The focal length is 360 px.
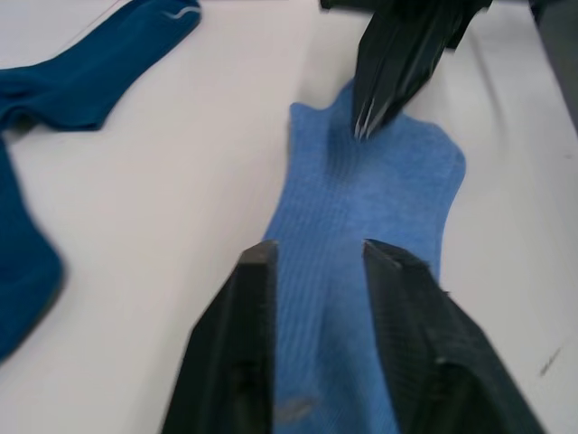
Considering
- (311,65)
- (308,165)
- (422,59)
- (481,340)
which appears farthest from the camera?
(311,65)

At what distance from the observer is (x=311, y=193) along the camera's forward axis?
0.610ft

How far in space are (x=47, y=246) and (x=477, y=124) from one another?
0.840ft

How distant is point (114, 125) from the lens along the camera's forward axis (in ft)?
0.805

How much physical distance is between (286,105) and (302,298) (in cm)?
14.7

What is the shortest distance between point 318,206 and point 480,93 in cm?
15.8

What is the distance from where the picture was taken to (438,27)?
151mm

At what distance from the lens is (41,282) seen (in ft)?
0.529

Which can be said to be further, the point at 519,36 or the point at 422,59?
the point at 519,36

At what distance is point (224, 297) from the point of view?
0.238 feet

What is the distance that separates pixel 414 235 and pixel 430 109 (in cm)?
11.0

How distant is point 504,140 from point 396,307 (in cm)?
19.2

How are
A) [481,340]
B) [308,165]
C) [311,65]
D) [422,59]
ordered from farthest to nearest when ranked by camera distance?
[311,65], [308,165], [422,59], [481,340]

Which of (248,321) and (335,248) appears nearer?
(248,321)

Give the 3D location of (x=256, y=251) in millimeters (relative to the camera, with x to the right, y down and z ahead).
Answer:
(-8, 9, 87)

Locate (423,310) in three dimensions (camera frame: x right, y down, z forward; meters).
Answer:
(0.025, 0.017, 0.065)

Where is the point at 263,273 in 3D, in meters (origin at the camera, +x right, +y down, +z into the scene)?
(-0.005, 0.012, 0.075)

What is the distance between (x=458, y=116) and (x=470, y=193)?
68 mm

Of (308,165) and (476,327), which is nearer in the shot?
(476,327)

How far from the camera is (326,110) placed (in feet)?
0.746

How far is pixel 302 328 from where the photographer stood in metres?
0.139

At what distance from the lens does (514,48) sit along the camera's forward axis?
0.926 feet

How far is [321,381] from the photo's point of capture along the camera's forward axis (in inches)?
4.99
